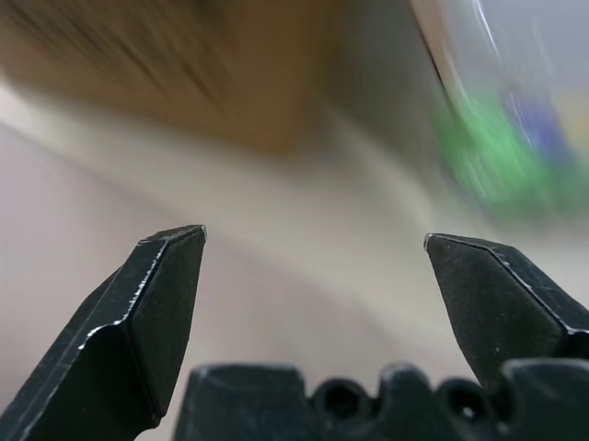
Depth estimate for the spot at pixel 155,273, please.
Somewhere near 67 mm.
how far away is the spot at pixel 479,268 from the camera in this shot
It's about 78 mm away.
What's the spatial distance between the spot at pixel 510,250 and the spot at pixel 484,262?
My estimate is 6 mm.
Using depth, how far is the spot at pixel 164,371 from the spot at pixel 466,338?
They're about 67 mm apart.
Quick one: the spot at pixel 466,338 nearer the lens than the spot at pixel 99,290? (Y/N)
N
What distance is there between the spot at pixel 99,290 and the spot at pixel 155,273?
roughly 10 mm
